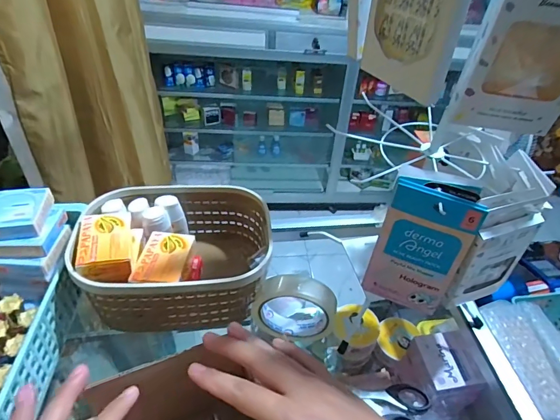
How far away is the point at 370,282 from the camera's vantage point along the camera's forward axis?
408mm

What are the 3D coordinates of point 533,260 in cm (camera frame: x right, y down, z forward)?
(58.8, 11.7, 84.5)

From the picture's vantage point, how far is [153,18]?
1.627 meters

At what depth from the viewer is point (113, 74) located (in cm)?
124.8

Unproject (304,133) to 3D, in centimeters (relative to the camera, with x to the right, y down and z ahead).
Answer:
(12.9, -38.9, 193.4)

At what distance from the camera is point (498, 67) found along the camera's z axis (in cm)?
23.1

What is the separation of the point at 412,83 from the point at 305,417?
246 millimetres

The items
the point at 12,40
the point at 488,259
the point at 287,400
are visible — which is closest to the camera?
the point at 287,400

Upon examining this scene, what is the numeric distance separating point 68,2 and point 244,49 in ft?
2.710

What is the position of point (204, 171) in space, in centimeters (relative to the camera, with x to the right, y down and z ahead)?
(-39.3, -20.4, 204.3)

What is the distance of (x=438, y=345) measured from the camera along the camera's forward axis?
0.515m

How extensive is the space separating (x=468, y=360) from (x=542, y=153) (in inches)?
88.22

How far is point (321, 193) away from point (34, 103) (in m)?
1.434

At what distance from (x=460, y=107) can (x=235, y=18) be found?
1621 millimetres

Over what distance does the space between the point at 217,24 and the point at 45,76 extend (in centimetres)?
92.3

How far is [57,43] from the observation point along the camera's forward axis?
94.0 centimetres

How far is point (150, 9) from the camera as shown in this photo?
161.6 centimetres

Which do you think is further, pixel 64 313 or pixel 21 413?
pixel 64 313

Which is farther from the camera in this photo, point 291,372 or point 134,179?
point 134,179

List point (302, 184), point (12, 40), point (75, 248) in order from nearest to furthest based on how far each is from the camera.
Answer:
point (75, 248) → point (12, 40) → point (302, 184)

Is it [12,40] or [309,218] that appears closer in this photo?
[12,40]

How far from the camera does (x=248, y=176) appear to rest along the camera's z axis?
2.169 meters

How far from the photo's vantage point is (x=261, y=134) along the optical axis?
6.399 ft
